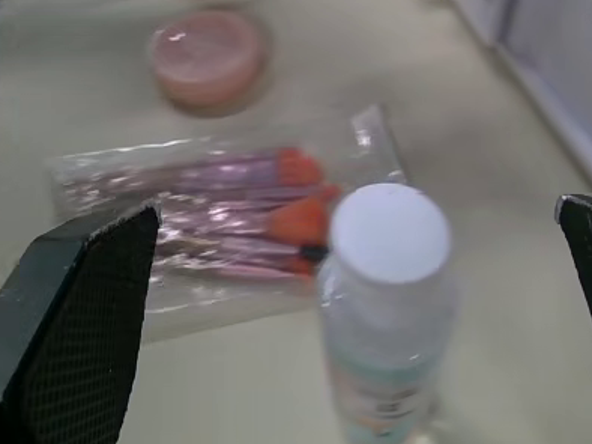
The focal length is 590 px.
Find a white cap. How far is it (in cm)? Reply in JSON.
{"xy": [389, 229], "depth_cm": 10.4}
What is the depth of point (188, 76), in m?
0.273
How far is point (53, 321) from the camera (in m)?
0.062
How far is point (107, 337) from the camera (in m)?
0.075
